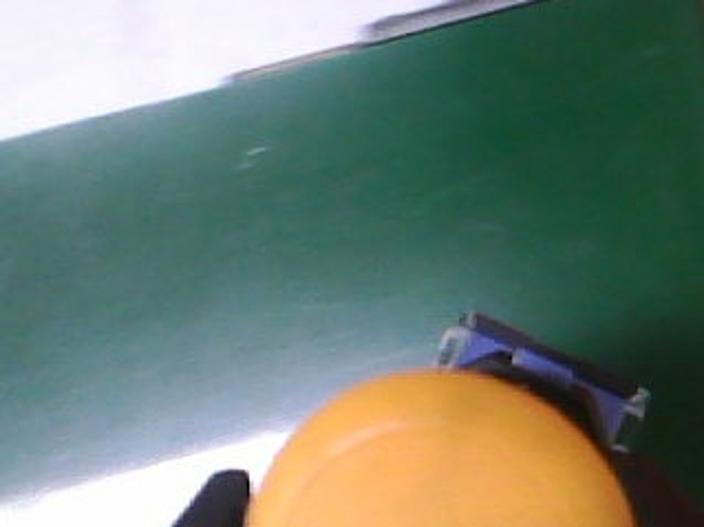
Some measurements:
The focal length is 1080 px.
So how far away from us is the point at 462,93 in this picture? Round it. roughly 9 inches
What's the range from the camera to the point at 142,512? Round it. roughly 9 inches
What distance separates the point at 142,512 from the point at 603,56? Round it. roughly 5 inches
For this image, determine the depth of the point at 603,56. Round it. roughly 9 inches
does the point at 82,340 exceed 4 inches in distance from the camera yes
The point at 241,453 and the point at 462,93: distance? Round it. roughly 4 inches
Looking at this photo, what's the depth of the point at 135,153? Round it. roughly 10 inches
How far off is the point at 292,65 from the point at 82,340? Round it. roughly 3 inches
